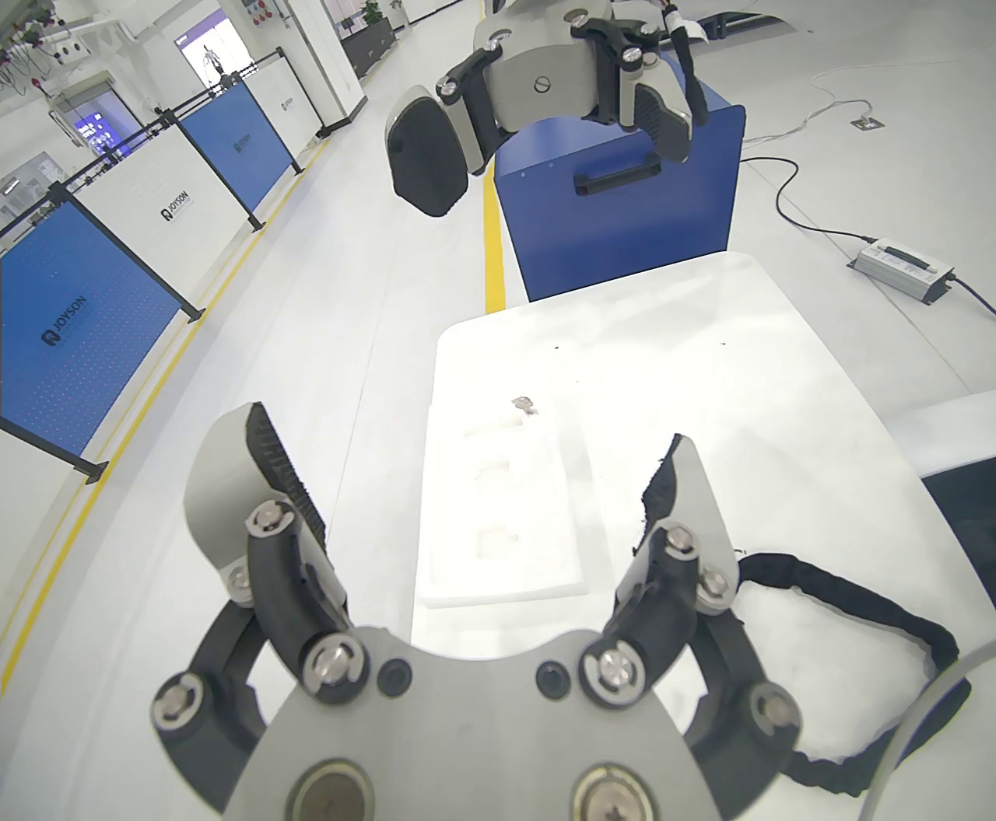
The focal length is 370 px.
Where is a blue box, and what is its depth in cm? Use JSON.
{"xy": [572, 240], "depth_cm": 72.1}
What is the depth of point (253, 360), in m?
2.237
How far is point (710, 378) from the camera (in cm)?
52.3
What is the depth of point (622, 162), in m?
0.607
